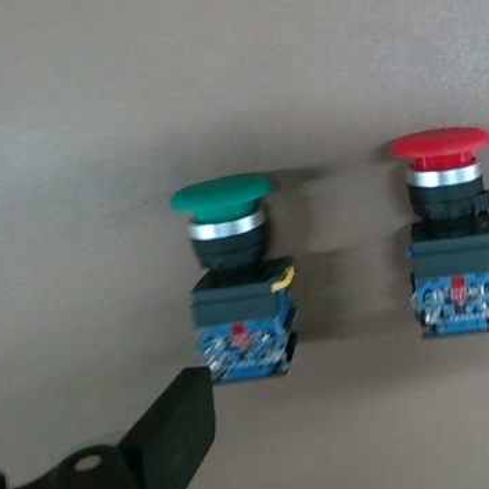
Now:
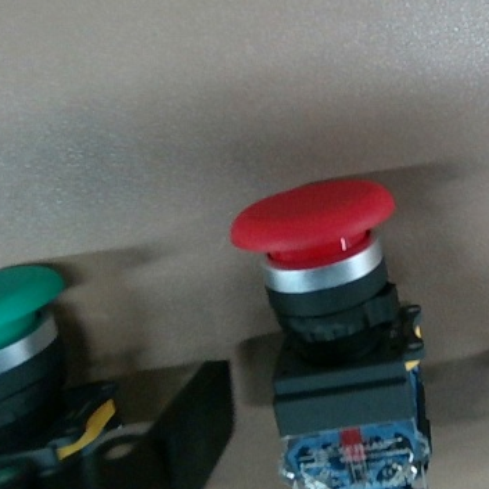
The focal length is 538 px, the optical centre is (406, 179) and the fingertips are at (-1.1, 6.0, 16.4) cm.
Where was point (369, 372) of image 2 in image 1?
[471, 240]
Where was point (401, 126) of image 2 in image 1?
out of view
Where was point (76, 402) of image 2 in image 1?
[272, 265]
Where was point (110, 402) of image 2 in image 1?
[292, 266]
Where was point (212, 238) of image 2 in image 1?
[361, 165]
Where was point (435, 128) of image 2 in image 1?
out of view
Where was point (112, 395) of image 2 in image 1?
[293, 263]
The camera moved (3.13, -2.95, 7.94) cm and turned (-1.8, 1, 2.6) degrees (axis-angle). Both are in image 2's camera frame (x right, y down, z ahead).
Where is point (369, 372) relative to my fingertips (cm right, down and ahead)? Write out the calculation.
Match in image 1: (471, 240)
Lens distortion: small
With the camera's turn undone = (471, 240) rotated by (1.8, -1, -2.6) degrees = (464, 220)
Shift in y = 220 − 372 = -152 px
Pixels from centre = 220 − 179 = 41 px
Depth = (focal length × move down − pixels from centre × move ahead) / shift = (538 × (-2.95) − 41 × 7.94) / (-152) = (-1587.1 − 325.54) / (-152) = -1912.64 / (-152) = 12.6 cm
Right of the camera = (x − centre x) × depth / focal length = (369 − 406) × 12.6 / 538 = -0.9 cm
Down from the camera = (y − centre y) × depth / focal length = (372 − 179) × 12.6 / 538 = 4.5 cm
Offset = (right, down, depth) − fingertips = (-0.9, 4.5, 12.6) − (-1.1, 6.0, 16.4) = (0.2, -1.5, -3.8) cm
Between the fingers? no
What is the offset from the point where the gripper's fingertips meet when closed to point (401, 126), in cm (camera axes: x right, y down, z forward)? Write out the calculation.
Match in image 1: out of view, so can't triangulate
Depth by eye ≈ 14.4 cm
Right of the camera = (x − centre x) × depth / focal length = (401 − 406) × 14.4 / 538 = -0.1 cm
Down from the camera = (y − centre y) × depth / focal length = (126 − 179) × 14.4 / 538 = -1.4 cm
Offset = (right, down, depth) − fingertips = (-0.1, -1.4, 14.4) − (-1.1, 6.0, 16.4) = (1.0, -7.4, -2.0) cm
Between the fingers? no
